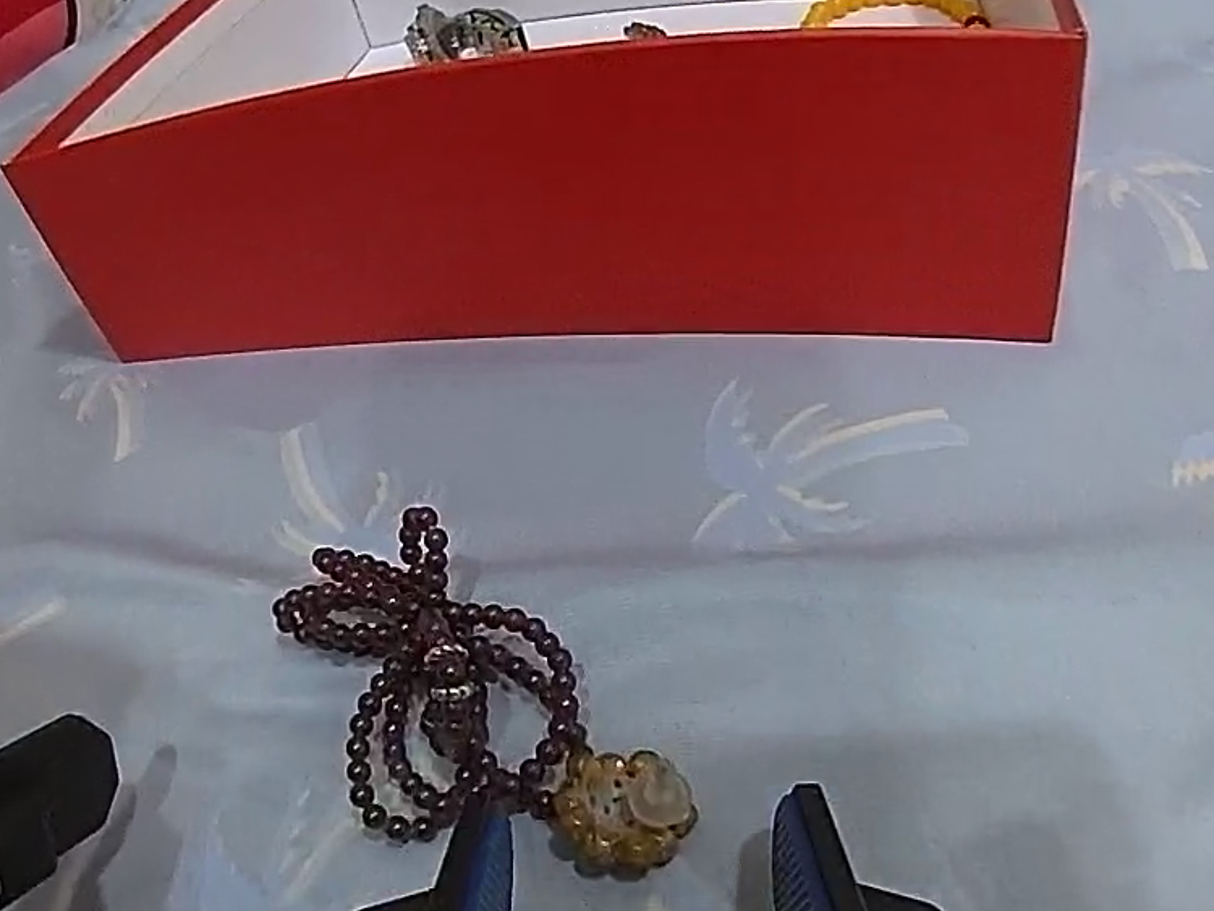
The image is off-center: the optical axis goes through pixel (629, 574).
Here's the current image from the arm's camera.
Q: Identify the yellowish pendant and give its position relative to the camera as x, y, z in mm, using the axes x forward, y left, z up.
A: (135, 2, -32)
